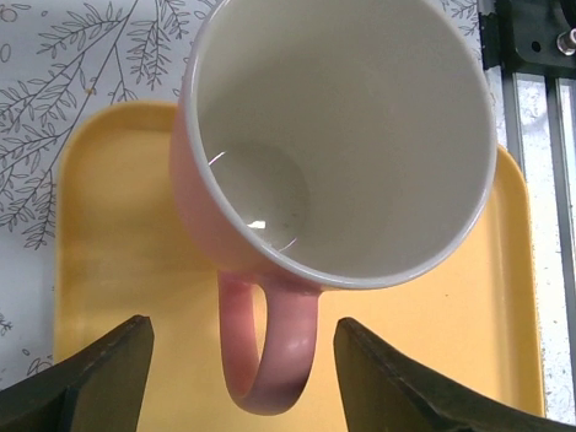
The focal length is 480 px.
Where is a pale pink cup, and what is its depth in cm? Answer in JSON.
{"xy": [339, 93], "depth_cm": 15.5}
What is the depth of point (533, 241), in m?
0.253
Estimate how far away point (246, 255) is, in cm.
11.2
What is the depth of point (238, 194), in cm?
20.2
